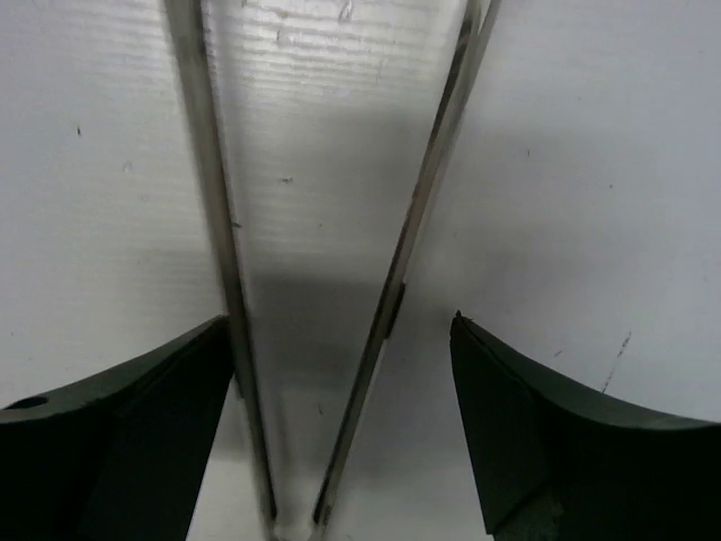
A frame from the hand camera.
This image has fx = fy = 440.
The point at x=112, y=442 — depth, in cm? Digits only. 8
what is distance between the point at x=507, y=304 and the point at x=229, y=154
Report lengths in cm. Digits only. 10
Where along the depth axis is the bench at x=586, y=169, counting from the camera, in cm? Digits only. 13
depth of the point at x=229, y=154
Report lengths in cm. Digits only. 13
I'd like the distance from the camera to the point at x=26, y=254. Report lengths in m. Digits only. 0.14
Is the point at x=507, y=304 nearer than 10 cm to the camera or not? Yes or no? No
